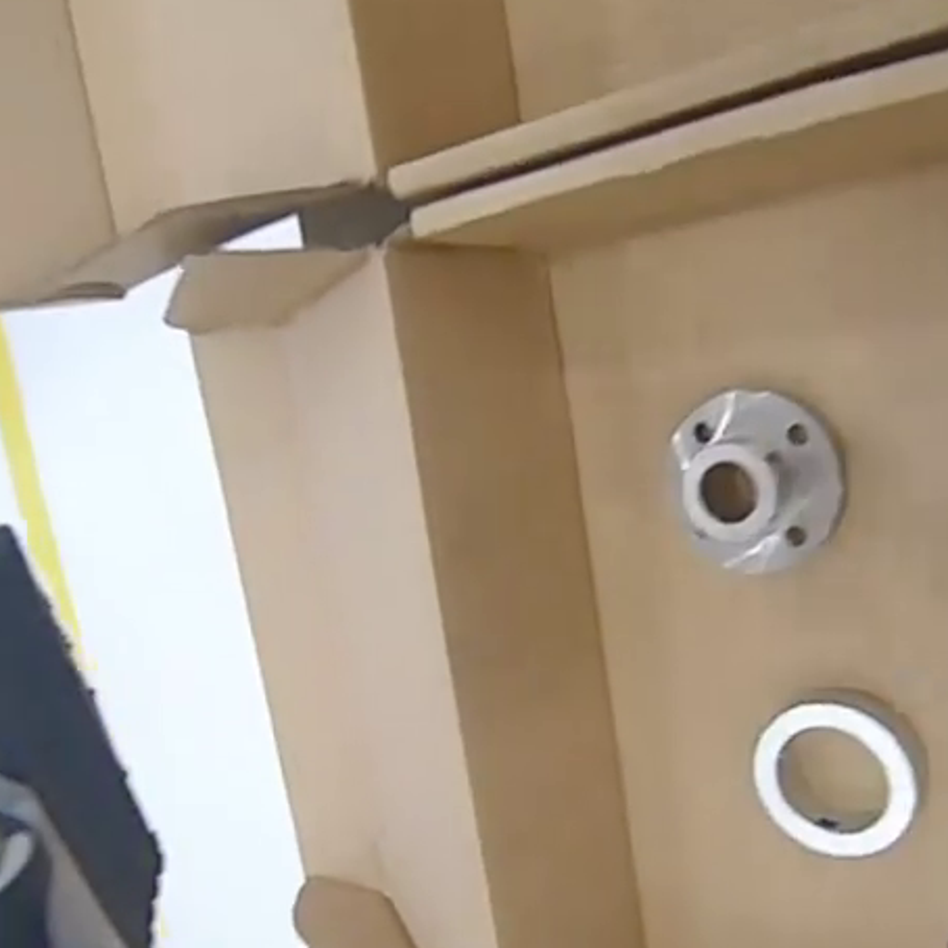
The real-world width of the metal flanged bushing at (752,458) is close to 5 cm.
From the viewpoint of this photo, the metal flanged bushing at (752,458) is 28 cm away.
